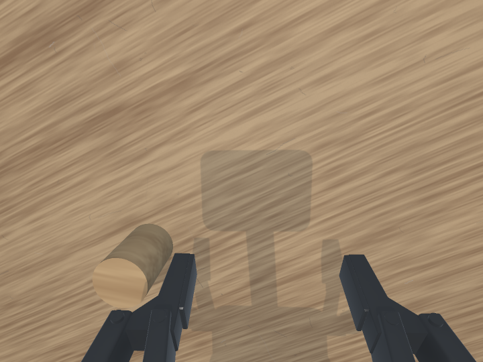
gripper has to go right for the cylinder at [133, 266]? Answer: no
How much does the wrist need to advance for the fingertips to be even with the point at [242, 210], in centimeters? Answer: 4.7 cm
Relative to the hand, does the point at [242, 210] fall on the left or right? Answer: left
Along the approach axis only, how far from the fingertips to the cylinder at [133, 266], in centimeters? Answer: 0.5 cm
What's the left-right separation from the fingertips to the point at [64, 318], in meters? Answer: left: 0.137 m
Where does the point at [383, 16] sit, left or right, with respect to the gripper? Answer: right
